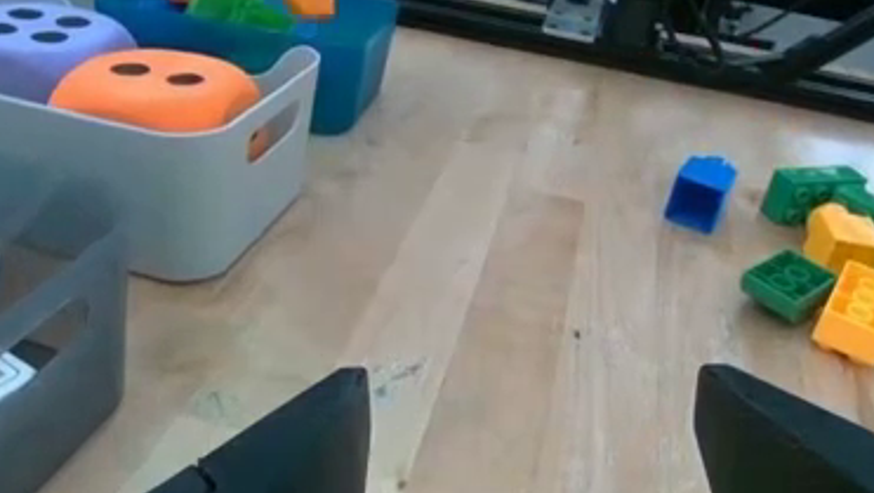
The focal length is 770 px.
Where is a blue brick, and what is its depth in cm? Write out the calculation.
Position in the image: (705, 178)
Edges: (688, 227), (713, 156)
Size in the image = sqrt((713 - 688)^2 + (227 - 156)^2) = 75 px
Real size ≈ 5.0 cm
Distance = focal length * real size / size in the image = 770 * 5.0 / 75 = 51.3 cm
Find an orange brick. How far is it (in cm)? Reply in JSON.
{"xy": [858, 321], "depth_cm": 38.3}
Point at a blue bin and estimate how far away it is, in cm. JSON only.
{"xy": [354, 53], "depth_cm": 49.4}
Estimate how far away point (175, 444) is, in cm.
29.4
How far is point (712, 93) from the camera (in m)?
0.694
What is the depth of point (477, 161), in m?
0.522
